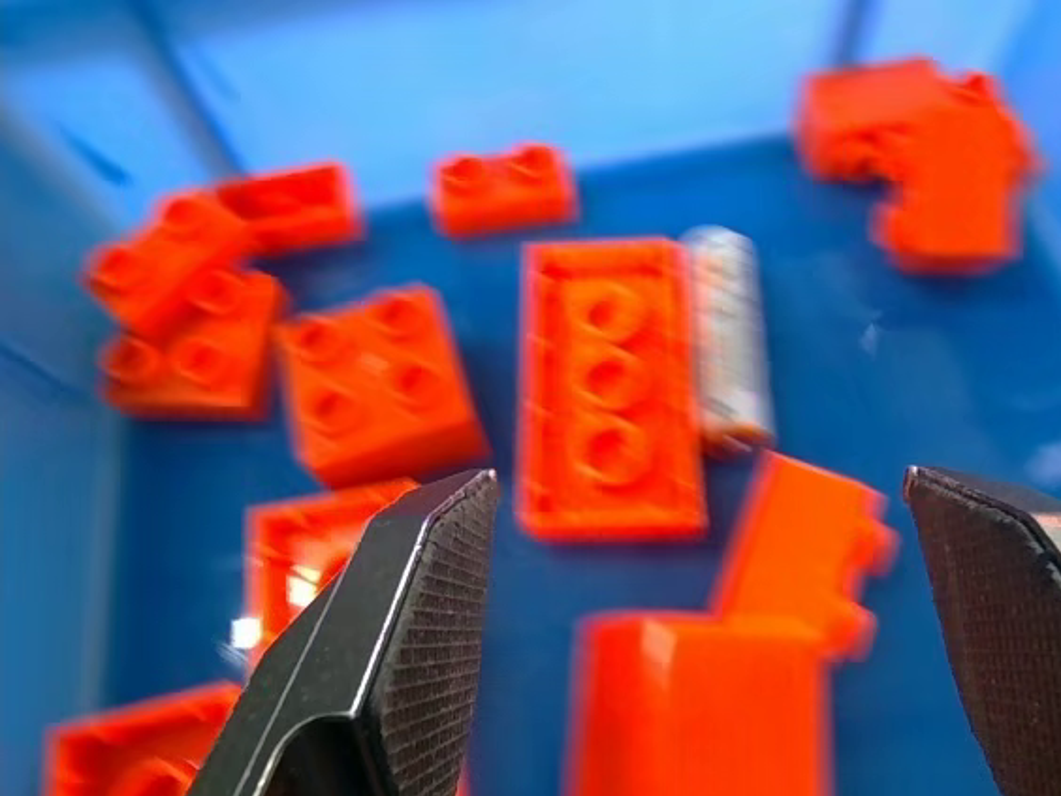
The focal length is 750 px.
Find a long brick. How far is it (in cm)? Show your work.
Pixel: (606, 388)
Endpoints: (520, 390), (695, 390)
Size in the image = 695 − 520 = 175 px
True size ≈ 3.5 cm
Distance = focal length × true size / size in the image = 750 × 3.5 / 175 = 15.0 cm
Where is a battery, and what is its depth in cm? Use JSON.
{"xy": [728, 334], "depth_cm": 15.5}
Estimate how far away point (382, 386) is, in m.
0.15
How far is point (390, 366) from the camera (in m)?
0.15
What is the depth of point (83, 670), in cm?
13.9
